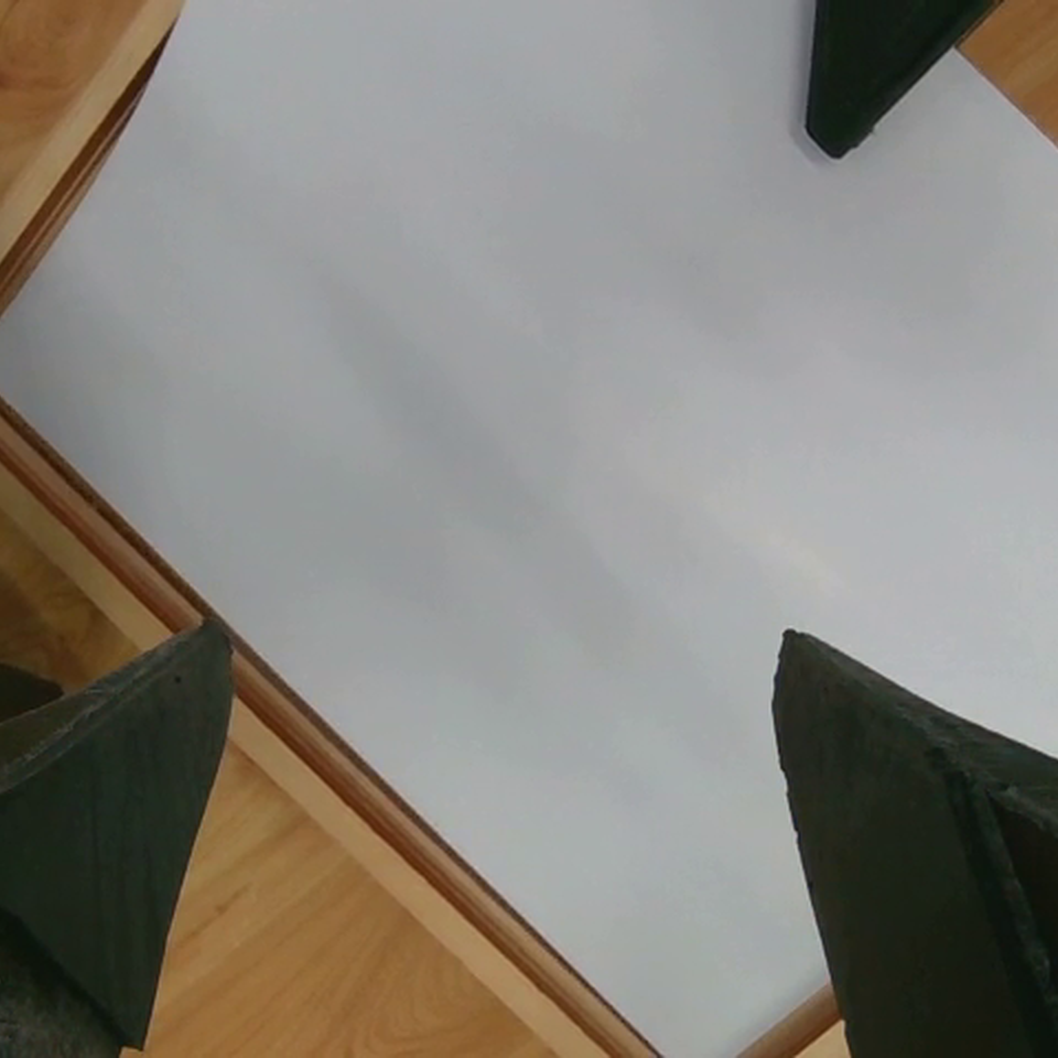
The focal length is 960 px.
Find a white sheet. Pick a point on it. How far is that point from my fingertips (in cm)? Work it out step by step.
Where the fingertips would meet: pixel (497, 650), depth ≈ 14.9 cm
White sheet: pixel (556, 386), depth ≈ 33.9 cm
Ahead = object depth - fingertip depth = 33.9 - 14.9 = 19.0 cm
Right of the fingertips ≈ 1.9 cm
Down from the fingertips ≈ -7.1 cm
Distance = sqrt(ahead^2 + right^2 + down^2) = sqrt(19.0^2 + 1.9^2 + (-7.1)^2) = 20.4 cm
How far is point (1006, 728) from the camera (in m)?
0.33
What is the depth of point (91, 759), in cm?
9.9
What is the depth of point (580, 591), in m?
0.35
